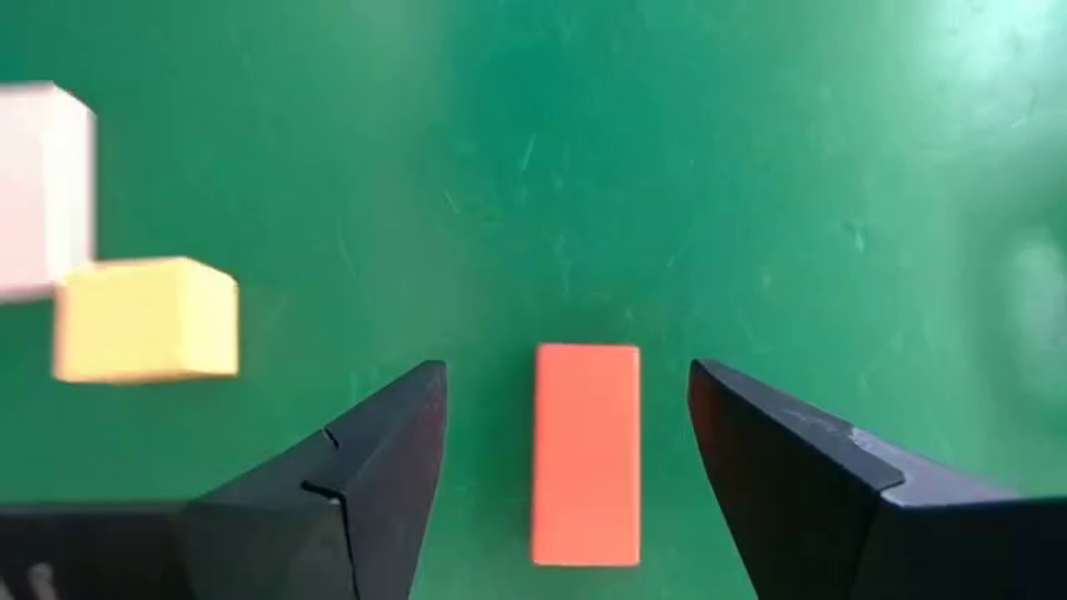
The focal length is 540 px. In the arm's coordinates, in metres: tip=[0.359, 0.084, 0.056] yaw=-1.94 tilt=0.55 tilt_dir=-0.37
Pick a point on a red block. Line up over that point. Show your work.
Red block: pixel (587, 450)
Going straight down, the gripper lands at: (567, 389)
Gap right in the picture ≈ 0.005 m
Gap up in the picture ≈ -0.018 m
Picture right, in the arm's axes = (cos(yaw), sin(yaw)) = (cos(-1.94), sin(-1.94)) = (-0.361, -0.933)
Picture up, in the arm's axes = (-sin(yaw), cos(yaw)) = (0.933, -0.361)
Move = gap right · picture right + gap up · picture up = 0.005 · (-0.361, -0.933) + (-0.018) · (0.933, -0.361) = (-0.019, 0.002) m
Goal = tip + move = (0.359, 0.084) + (-0.019, 0.002) = (0.340, 0.086) m
Distance to move = √((-0.019)² + 0.002²) = 0.019 m
Already lined up (within 0.02 m)? 0.019 < 0.02, so yes
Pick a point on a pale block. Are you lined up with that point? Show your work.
Pale block: pixel (40, 189)
Going straight down, the gripper lands at: (567, 389)
Gap right in the picture ≈ -0.152 m
Gap up in the picture ≈ 0.056 m
Picture right, in the arm's axes = (cos(yaw), sin(yaw)) = (cos(-1.94), sin(-1.94)) = (-0.361, -0.933)
Picture up, in the arm's axes = (-sin(yaw), cos(yaw)) = (0.933, -0.361)
Move = gap right · picture right + gap up · picture up = -0.152 · (-0.361, -0.933) + 0.056 · (0.933, -0.361) = (0.107, 0.122) m
Goal = tip + move = (0.359, 0.084) + (0.107, 0.122) = (0.466, 0.206) m
Distance to move = √(0.107² + 0.122²) = 0.162 m
Lined up (within 0.02 m)? 0.162 ≥ 0.02, so no
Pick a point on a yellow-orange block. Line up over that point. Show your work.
Yellow-orange block: pixel (145, 320)
Going straight down, the gripper lands at: (567, 389)
Gap right in the picture ≈ -0.109 m
Gap up in the picture ≈ 0.016 m
Picture right, in the arm's axes = (cos(yaw), sin(yaw)) = (cos(-1.94), sin(-1.94)) = (-0.361, -0.933)
Picture up, in the arm's axes = (-sin(yaw), cos(yaw)) = (0.933, -0.361)
Move = gap right · picture right + gap up · picture up = -0.109 · (-0.361, -0.933) + 0.016 · (0.933, -0.361) = (0.054, 0.096) m
Goal = tip + move = (0.359, 0.084) + (0.054, 0.096) = (0.413, 0.180) m
Distance to move = √(0.054² + 0.096²) = 0.110 m
Already lined up (within 0.02 m)? 0.110 ≥ 0.02, so no
